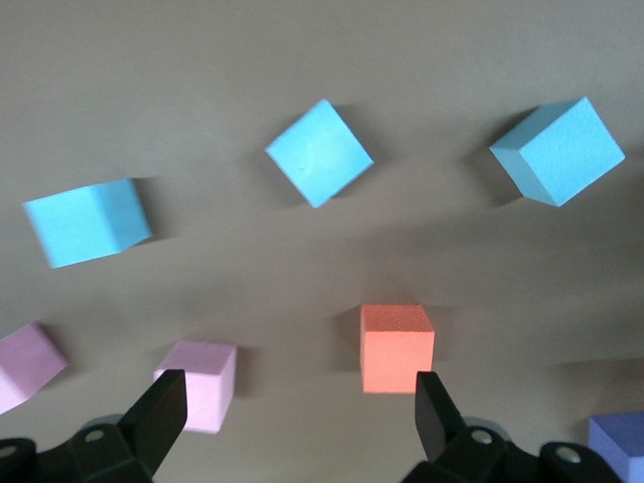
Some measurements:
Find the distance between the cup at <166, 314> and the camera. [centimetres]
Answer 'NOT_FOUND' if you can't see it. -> NOT_FOUND
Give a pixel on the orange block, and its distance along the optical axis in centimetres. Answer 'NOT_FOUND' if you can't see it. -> <396, 347>, 34.3cm
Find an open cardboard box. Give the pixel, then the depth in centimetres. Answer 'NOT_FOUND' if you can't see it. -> NOT_FOUND
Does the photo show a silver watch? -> no
